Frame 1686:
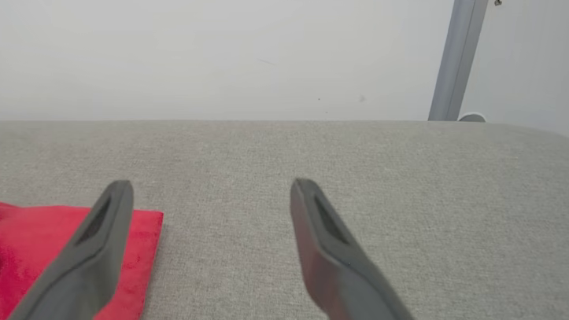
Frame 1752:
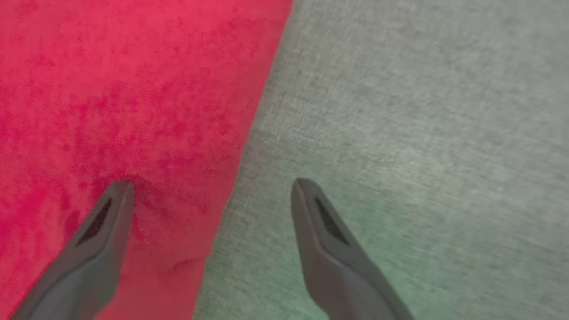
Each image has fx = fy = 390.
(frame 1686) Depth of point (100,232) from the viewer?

0.083 m

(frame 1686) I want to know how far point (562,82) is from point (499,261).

0.457 m

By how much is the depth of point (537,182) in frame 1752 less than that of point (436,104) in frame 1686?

0.512 m

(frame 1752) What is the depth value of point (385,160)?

0.135 m

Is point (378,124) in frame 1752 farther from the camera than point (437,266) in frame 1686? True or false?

False

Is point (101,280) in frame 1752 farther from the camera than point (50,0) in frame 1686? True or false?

False

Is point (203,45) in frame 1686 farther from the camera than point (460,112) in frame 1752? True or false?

True

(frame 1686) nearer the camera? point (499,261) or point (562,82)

Point (499,261)

